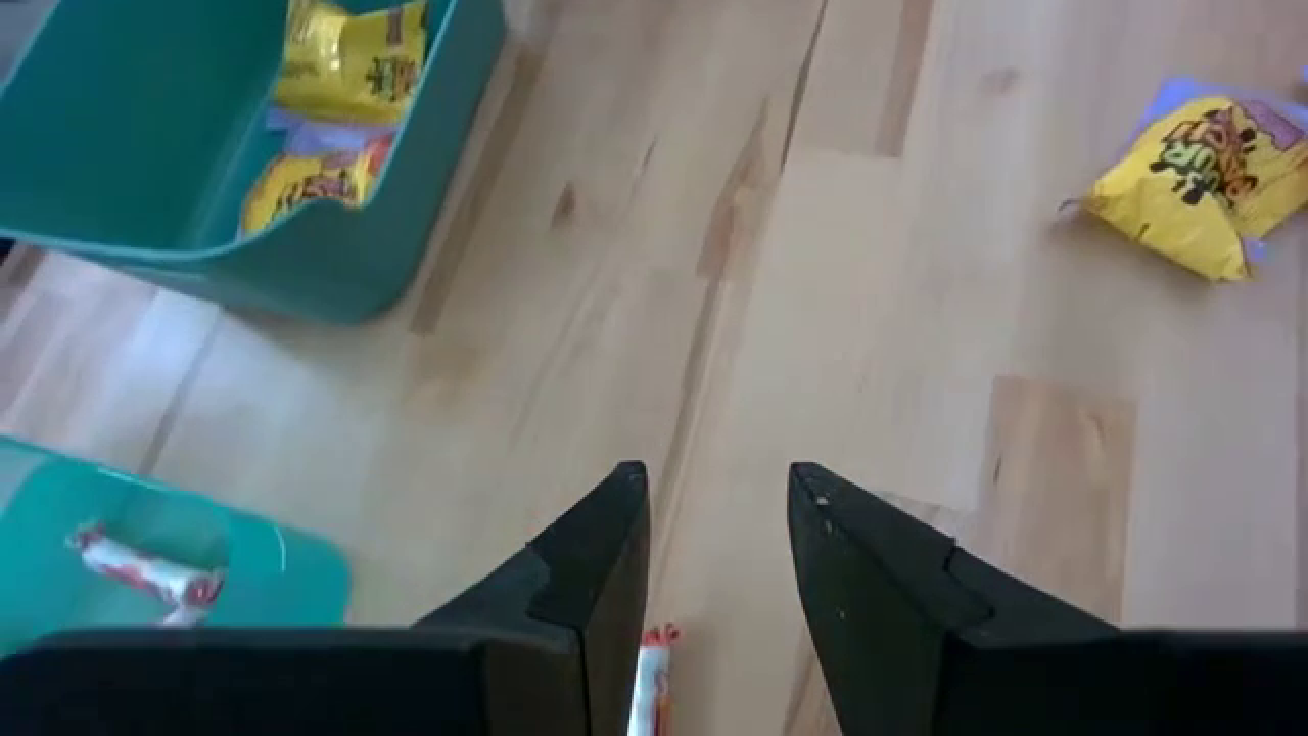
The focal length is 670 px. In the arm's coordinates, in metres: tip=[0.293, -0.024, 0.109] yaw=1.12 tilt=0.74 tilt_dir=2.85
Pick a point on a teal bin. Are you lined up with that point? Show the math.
Teal bin: pixel (137, 146)
Going straight down, the gripper lands at: (743, 565)
Gap right in the picture: about -0.244 m
Gap up in the picture: about 0.170 m
Picture right, in the arm's axes = (cos(yaw), sin(yaw)) = (cos(1.12), sin(1.12)) = (0.436, 0.900)
Picture up, in the arm's axes = (-sin(yaw), cos(yaw)) = (-0.900, 0.436)
Move = gap right * picture right + gap up * picture up = -0.244 * (0.436, 0.900) + 0.170 * (-0.900, 0.436) = (-0.259, -0.145) m
New position = tip + move = (0.293, -0.024) + (-0.259, -0.145) = (0.034, -0.169) m
Length of the move = sqrt((-0.259)^2 + (-0.145)^2) = 0.297 m
Lined up (within 0.02 m)? 0.297 >= 0.02, so no
